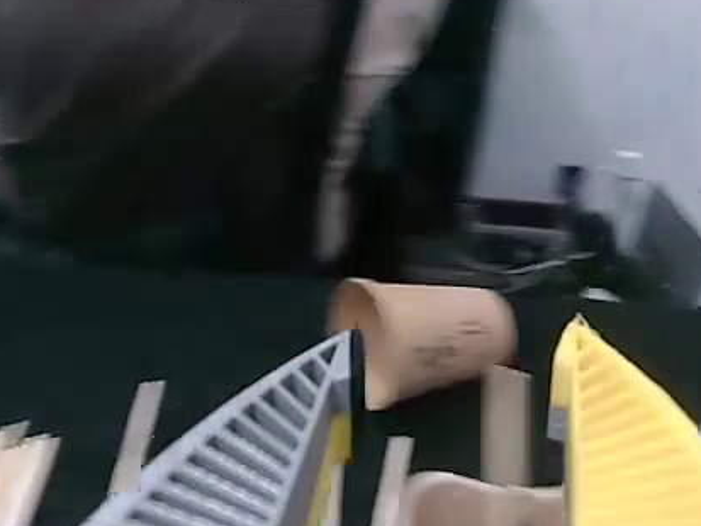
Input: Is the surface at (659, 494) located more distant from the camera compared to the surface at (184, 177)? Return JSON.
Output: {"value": false}
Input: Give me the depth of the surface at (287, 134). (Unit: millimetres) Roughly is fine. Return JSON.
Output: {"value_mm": 668}
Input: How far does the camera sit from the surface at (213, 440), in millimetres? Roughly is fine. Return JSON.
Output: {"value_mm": 105}
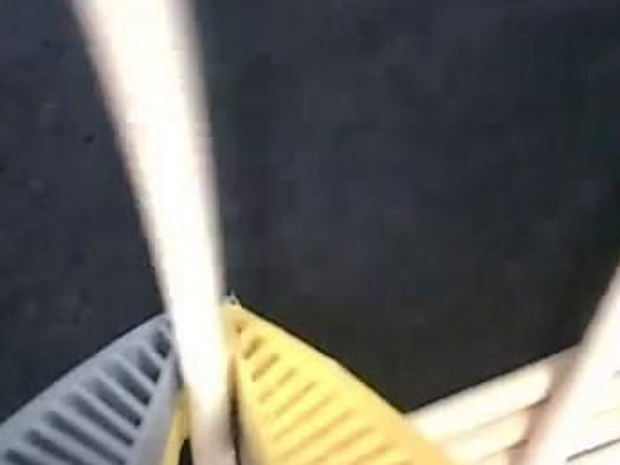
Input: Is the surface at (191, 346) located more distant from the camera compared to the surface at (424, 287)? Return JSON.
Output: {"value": false}
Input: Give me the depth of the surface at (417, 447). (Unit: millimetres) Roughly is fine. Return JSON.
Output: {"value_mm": 102}
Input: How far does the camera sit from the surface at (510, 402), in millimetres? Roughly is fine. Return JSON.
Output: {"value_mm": 159}
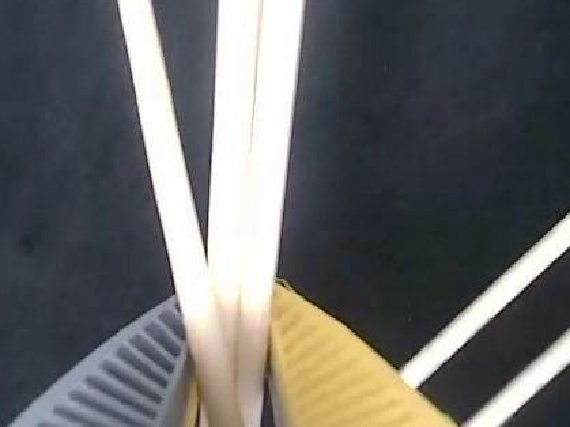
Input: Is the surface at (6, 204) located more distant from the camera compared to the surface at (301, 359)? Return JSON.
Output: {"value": true}
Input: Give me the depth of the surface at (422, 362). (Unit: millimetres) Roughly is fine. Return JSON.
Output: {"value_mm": 162}
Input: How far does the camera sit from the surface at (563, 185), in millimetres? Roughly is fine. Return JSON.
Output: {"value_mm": 153}
